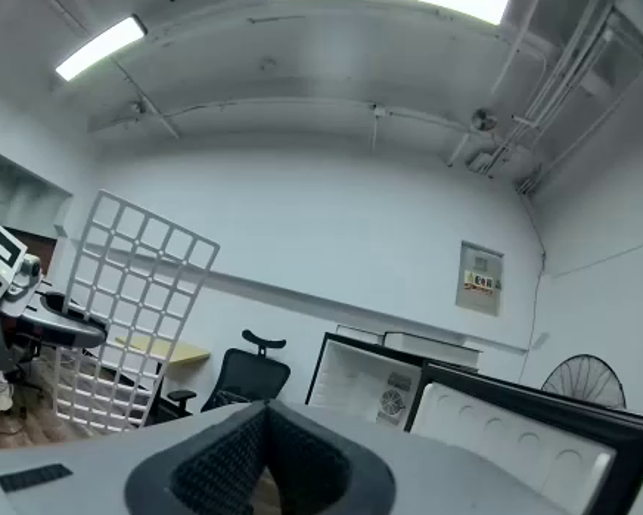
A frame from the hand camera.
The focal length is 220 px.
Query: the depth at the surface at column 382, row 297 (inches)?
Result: ~69.0 in
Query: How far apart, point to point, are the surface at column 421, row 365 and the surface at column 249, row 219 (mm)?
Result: ~1861 mm
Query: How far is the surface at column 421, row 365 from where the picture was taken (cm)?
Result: ~47.1 cm
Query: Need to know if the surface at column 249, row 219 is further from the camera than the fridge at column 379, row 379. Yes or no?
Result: Yes
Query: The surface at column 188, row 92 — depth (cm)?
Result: ~179.4 cm
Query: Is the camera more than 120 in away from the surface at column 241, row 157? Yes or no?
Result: No
